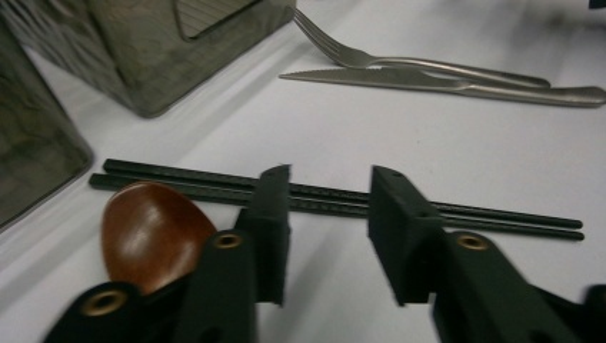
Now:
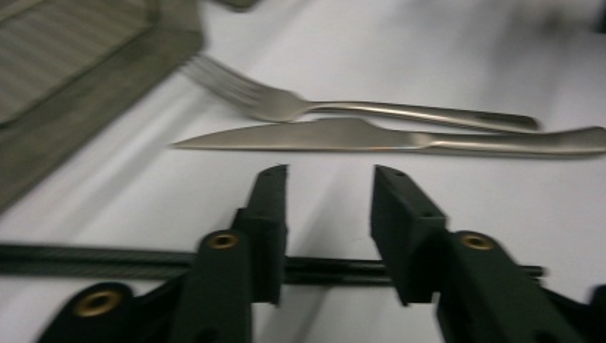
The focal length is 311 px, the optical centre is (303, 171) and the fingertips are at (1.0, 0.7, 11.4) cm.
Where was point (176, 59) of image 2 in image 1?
[279, 21]
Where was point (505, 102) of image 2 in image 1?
[521, 68]
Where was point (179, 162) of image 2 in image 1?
[285, 87]
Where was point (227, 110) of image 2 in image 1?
[320, 54]
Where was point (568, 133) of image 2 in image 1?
[572, 89]
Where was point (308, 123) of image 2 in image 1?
[374, 70]
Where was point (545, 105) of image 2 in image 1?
[553, 72]
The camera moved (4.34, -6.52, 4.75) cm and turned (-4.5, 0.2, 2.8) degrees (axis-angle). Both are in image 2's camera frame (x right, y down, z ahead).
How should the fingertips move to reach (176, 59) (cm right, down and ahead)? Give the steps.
Same point in image 1: (279, 21)
Lens distortion: small
With the camera's turn undone = (279, 21) rotated by (4.5, -0.2, -2.8) degrees = (269, -9)
Parallax in x = 269 − 176 = 93 px
Pixels from centre = 269 − 303 = -34 px
Depth = (focal length × move right − pixels from centre × move ahead) / parallax = (311 × 4.34 − (-34) × 4.75) / 93 = (1349.74 − (-161.5)) / 93 = 1511.24 / 93 = 16.2 cm
Right of the camera = (x − centre x) × depth / focal length = (176 − 303) × 16.2 / 311 = -6.6 cm
Down from the camera = (y − centre y) × depth / focal length = (59 − 171) × 16.2 / 311 = -5.8 cm
From the fingertips = (right, down, depth) − fingertips = (-6.6, -5.8, 16.2) − (1.0, 0.7, 11.4) = (-7.6, -6.5, 4.8) cm
Between the fingers? no
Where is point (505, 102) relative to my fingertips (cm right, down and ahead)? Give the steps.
Same point in image 1: (521, 68)
Lens distortion: small
With the camera's turn undone = (521, 68) rotated by (4.5, -0.2, -2.8) degrees = (520, 29)
Parallax in y = 29 − 102 = -73 px
Pixels from centre = 29 − 171 = -142 px
Depth = (focal length × move down − pixels from centre × move ahead) / parallax = (311 × (-6.52) − (-142) × 4.75) / (-73) = (-2027.72 − (-674.5)) / (-73) = -1353.22 / (-73) = 18.5 cm
Right of the camera = (x − centre x) × depth / focal length = (505 − 303) × 18.5 / 311 = 12.0 cm
Down from the camera = (y − centre y) × depth / focal length = (102 − 171) × 18.5 / 311 = -4.1 cm
From the fingertips = (right, down, depth) − fingertips = (12.0, -4.1, 18.5) − (1.0, 0.7, 11.4) = (11.0, -4.8, 7.1) cm
Between the fingers? no
